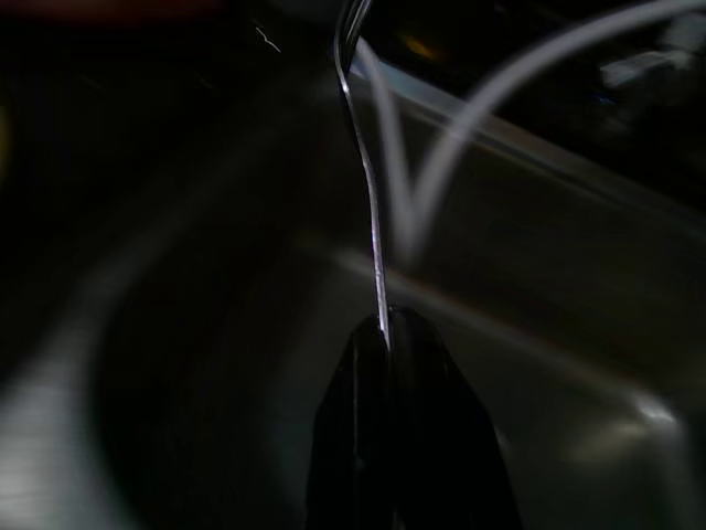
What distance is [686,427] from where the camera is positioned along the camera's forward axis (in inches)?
17.79

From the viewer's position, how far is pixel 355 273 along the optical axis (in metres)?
0.459

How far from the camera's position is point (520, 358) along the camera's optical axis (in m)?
0.466

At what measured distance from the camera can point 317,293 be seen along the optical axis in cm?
44.2

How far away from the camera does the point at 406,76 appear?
332 mm

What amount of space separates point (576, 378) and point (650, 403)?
0.267ft

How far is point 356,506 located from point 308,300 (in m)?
0.377

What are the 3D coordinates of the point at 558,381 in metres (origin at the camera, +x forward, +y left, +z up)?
(0.467, -0.217, -0.129)

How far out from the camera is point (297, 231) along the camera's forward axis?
0.419 metres

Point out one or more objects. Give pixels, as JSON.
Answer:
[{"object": "fork", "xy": [374, 211]}]

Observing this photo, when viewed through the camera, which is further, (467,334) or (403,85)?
(467,334)

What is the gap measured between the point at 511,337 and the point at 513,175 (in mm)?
191

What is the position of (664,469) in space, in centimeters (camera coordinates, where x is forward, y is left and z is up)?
(45.1, -31.7, -21.4)

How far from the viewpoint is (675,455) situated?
1.484 feet

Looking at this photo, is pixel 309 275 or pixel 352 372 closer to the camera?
pixel 352 372

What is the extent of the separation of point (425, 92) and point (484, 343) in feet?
0.855

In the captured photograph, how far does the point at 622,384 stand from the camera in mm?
466
